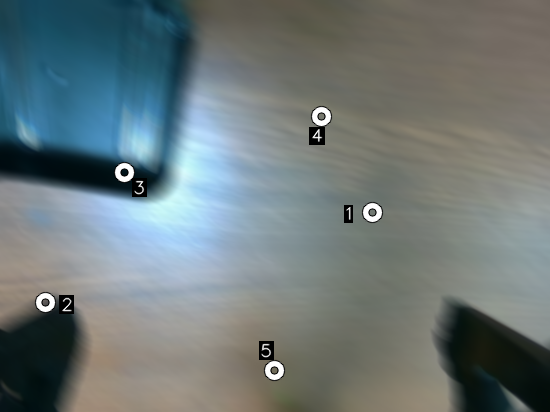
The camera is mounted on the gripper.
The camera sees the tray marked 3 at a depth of 28 centimeters.
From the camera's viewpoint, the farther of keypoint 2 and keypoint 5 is keypoint 5.
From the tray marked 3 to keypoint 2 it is 14 centimeters.
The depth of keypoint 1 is 35 centimeters.
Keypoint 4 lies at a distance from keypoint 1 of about 11 centimeters.
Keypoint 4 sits 31 centimeters from the camera.
